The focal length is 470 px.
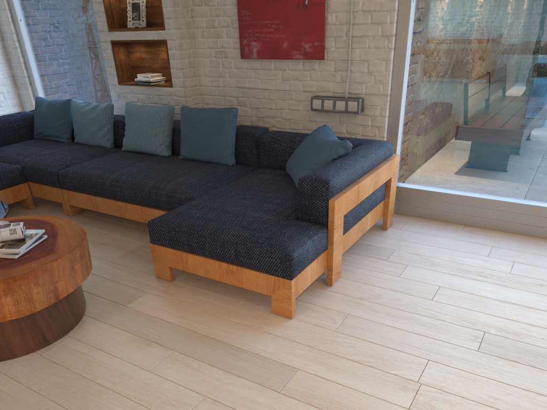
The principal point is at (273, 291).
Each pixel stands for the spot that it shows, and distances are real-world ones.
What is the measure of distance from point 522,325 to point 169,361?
1785mm

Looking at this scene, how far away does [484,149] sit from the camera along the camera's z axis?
3.25 meters

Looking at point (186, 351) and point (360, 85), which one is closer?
point (186, 351)

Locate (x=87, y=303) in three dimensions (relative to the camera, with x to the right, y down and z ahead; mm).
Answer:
(-1083, 69, 2717)

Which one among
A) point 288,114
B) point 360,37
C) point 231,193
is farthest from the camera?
point 288,114

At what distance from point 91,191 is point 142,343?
179 cm

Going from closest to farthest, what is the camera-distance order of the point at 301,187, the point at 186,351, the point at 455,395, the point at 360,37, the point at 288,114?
the point at 455,395 → the point at 186,351 → the point at 301,187 → the point at 360,37 → the point at 288,114

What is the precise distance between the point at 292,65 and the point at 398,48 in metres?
0.83

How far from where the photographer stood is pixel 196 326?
2.47 meters

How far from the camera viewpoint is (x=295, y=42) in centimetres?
348

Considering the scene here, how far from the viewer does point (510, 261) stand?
2.98m

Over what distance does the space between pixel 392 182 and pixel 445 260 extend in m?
0.70

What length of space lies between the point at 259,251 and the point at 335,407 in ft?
2.93

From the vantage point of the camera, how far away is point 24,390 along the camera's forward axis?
209cm

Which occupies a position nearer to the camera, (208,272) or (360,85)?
(208,272)

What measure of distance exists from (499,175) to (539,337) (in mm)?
1461

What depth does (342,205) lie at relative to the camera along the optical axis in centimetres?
261

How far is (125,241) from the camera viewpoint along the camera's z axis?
347 cm

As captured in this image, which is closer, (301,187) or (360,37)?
(301,187)

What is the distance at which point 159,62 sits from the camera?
4.24 m

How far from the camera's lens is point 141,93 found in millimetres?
4300

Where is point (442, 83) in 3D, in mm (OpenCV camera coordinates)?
(1159, -1437, 3203)

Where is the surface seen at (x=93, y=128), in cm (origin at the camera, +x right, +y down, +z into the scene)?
(-164, -148, 423)
